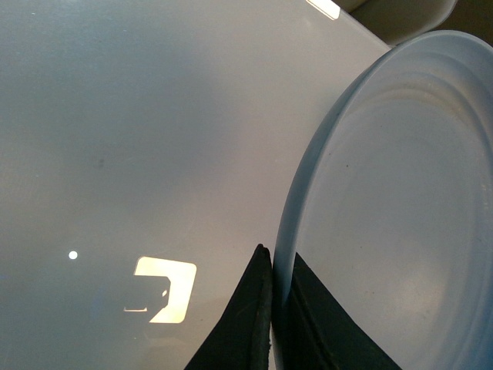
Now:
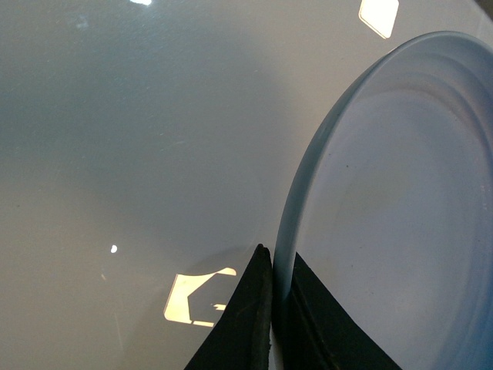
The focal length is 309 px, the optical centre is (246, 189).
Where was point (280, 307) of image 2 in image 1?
on the gripper
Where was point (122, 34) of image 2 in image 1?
out of view
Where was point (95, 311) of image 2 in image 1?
out of view
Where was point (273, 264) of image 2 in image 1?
on the gripper
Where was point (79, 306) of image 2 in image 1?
out of view
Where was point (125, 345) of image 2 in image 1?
out of view
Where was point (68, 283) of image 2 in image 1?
out of view
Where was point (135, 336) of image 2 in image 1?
out of view
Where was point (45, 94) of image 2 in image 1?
out of view
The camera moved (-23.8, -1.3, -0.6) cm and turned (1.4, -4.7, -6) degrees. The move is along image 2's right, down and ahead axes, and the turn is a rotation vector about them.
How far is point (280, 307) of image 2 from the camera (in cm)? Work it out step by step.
Match in image 1: it moves with the camera, so can't triangulate
Depth ≈ 8.4 cm
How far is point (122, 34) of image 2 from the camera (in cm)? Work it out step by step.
Match in image 1: out of view, so can't triangulate
Depth ≈ 21.8 cm
